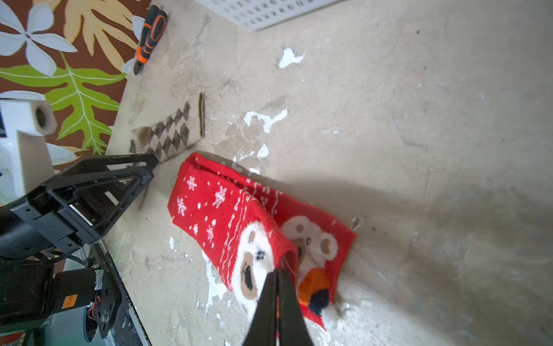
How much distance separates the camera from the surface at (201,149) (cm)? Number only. 27.5
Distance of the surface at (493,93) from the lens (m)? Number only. 0.113
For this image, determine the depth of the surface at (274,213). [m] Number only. 0.172
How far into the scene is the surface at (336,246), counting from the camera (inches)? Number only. 5.6
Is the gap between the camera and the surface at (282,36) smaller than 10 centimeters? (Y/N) N
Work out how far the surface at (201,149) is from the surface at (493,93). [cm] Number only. 28.2
